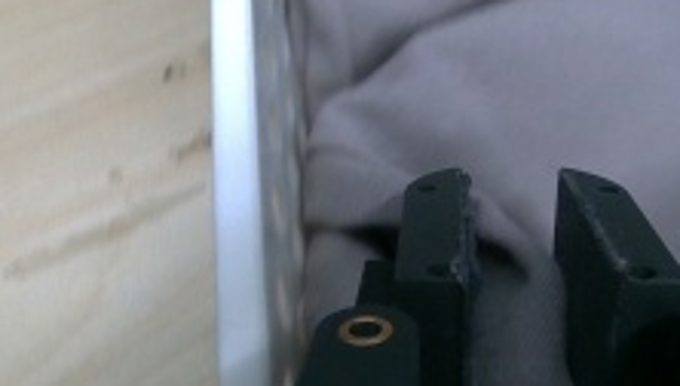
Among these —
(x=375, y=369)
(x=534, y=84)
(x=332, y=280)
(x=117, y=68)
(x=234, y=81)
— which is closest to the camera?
(x=375, y=369)

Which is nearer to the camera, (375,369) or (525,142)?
(375,369)

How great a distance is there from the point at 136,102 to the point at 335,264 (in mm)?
90

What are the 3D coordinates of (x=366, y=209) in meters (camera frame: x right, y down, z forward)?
(0.005, 0.003, 0.125)

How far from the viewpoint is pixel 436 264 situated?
0.08 m

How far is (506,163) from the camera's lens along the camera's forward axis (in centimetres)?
13.6

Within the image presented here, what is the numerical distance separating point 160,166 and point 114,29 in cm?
4.7

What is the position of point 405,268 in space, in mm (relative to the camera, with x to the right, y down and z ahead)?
(8, 9, 79)

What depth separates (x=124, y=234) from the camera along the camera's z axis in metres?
0.17

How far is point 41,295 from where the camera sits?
0.17 m

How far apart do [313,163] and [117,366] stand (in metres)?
0.07

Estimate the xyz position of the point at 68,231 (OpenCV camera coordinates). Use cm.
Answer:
(-6.4, 0.9, 17.4)

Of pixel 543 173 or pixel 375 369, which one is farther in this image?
pixel 543 173

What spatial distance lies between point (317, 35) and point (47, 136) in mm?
83

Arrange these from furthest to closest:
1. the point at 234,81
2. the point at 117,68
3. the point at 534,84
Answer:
the point at 117,68 > the point at 534,84 > the point at 234,81

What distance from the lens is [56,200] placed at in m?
0.18

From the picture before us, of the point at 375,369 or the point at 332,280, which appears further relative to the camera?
the point at 332,280

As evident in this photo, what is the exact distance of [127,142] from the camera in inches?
7.19

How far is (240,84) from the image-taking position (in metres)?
0.09

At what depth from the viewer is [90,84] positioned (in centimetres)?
19.1

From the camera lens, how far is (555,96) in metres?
0.15

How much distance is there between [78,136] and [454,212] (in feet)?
0.41
